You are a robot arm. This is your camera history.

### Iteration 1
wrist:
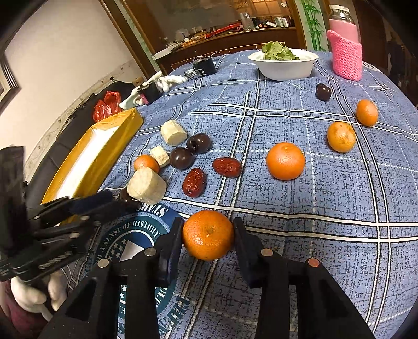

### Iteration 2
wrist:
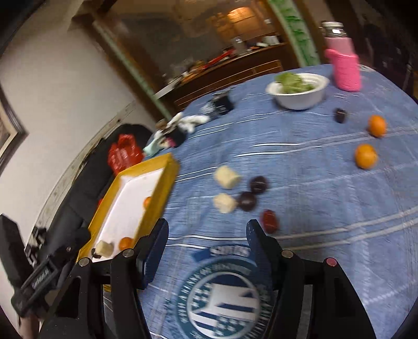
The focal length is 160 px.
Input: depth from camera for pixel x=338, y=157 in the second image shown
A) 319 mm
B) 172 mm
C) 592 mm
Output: B
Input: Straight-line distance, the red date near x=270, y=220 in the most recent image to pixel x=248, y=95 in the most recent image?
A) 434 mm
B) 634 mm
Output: A
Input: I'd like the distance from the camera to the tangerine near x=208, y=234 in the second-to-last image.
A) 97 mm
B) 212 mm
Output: A
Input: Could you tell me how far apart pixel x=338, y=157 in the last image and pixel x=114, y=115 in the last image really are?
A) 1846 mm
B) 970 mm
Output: A
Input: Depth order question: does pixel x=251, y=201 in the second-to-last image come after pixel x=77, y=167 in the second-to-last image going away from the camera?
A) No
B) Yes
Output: A
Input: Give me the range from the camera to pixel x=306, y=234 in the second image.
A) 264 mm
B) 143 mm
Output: B
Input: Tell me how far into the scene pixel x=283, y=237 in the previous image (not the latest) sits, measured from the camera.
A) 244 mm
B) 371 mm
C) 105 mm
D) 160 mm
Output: C
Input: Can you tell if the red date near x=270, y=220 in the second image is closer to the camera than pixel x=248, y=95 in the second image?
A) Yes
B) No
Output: A
